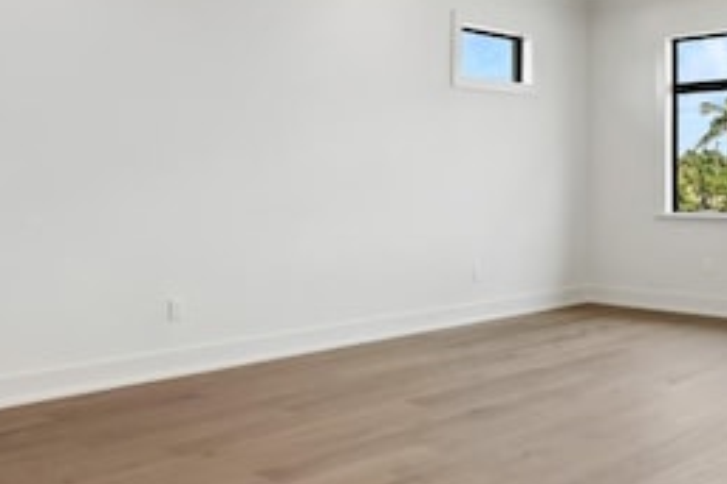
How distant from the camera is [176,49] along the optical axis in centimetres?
503

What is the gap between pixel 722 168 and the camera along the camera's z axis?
22.3ft

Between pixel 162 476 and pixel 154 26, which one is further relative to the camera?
pixel 154 26

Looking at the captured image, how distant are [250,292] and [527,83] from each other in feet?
9.55

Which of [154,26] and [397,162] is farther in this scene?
[397,162]

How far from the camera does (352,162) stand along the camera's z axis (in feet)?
19.2

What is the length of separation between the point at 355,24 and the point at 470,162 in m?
1.43

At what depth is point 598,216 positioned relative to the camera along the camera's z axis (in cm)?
749

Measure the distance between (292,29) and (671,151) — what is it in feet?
11.3

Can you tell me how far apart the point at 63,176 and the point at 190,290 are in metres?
0.94

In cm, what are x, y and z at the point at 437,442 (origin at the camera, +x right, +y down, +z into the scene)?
(32, 81, 372)

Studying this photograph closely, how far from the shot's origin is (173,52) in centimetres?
502

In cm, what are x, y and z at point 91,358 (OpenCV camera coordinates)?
(-136, 57, 483)

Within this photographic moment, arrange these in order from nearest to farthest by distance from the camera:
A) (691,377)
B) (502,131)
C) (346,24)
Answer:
(691,377), (346,24), (502,131)

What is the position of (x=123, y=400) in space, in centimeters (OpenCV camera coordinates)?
(-114, 75, 461)

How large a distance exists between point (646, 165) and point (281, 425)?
14.1 ft

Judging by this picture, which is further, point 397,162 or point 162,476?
point 397,162

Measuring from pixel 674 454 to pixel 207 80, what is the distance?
3224mm

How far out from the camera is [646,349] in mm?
5464

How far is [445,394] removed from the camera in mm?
4503

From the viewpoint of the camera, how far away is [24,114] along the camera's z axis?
179 inches

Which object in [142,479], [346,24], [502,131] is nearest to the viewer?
[142,479]

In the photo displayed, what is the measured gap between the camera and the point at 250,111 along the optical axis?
5.35m
